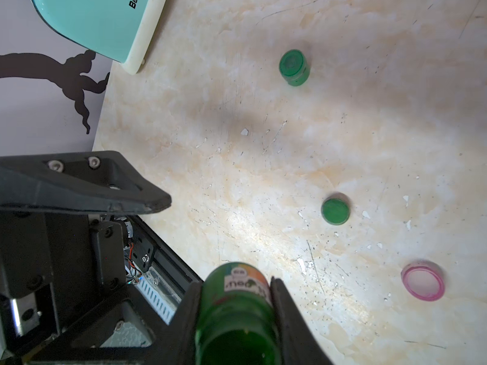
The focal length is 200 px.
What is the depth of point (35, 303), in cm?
12.2
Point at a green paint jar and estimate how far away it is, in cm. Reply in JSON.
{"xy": [247, 332], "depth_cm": 6.3}
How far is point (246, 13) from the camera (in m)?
0.335
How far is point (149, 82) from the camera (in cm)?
45.6
